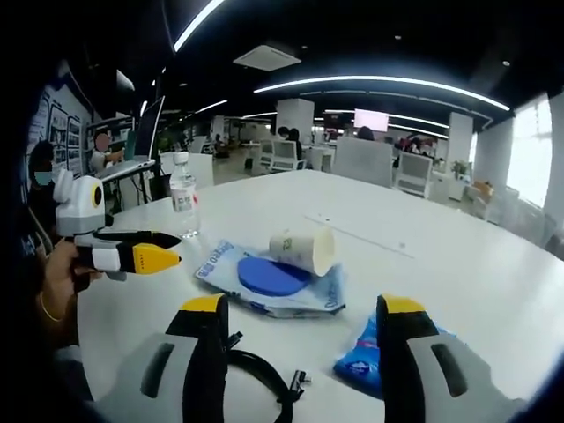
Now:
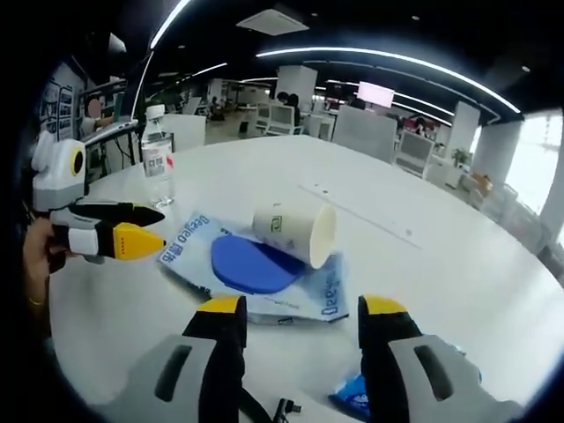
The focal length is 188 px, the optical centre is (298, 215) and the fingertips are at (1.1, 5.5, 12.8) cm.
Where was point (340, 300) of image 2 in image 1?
[339, 296]
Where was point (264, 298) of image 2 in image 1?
[282, 298]
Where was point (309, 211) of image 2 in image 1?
[310, 231]
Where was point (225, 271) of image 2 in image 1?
[250, 282]
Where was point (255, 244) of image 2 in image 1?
[272, 263]
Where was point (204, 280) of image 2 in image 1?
[234, 288]
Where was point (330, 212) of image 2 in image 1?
[328, 232]
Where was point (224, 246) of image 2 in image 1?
[247, 264]
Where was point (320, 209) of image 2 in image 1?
[319, 229]
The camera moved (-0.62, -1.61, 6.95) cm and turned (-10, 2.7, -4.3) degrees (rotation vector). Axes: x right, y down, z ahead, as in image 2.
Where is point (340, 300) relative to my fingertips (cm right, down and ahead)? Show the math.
Same point in image 1: (339, 296)
Lens distortion: small
With the camera's turn undone = (339, 296) rotated by (10, -2.7, 4.3) degrees = (323, 261)
Disparity in y = 261 − 300 = -39 px
Pixels from centre = 261 − 215 = 46 px
Depth = (focal length × move down − pixels from centre × move ahead) / disparity = (188 × (-1.61) − 46 × 6.95) / (-39) = (-302.68 − 319.7) / (-39) = -622.38 / (-39) = 16.0 cm
Right of the camera ≈ 3.9 cm
Down from the camera ≈ 8.0 cm
From the fingertips = (right, down, depth) − fingertips = (3.9, 8.0, 16.0) − (1.1, 5.5, 12.8) = (2.8, 2.5, 3.2) cm
Is that point where the fingertips would close? no
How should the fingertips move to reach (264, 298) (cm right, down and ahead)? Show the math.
Same point in image 1: (282, 298)
Lens distortion: small
With the camera's turn undone = (282, 298) rotated by (10, -2.7, 4.3) degrees = (270, 260)
Disparity in y = 260 − 298 = -38 px
Pixels from centre = 260 − 215 = 45 px
Depth = (focal length × move down − pixels from centre × move ahead) / disparity = (188 × (-1.61) − 45 × 6.95) / (-38) = (-302.68 − 312.75) / (-38) = -615.43 / (-38) = 16.2 cm
Right of the camera ≈ -3.2 cm
Down from the camera ≈ 7.8 cm
From the fingertips = (right, down, depth) − fingertips = (-3.2, 7.8, 16.2) − (1.1, 5.5, 12.8) = (-4.3, 2.3, 3.4) cm
Is that point where the fingertips would close? no
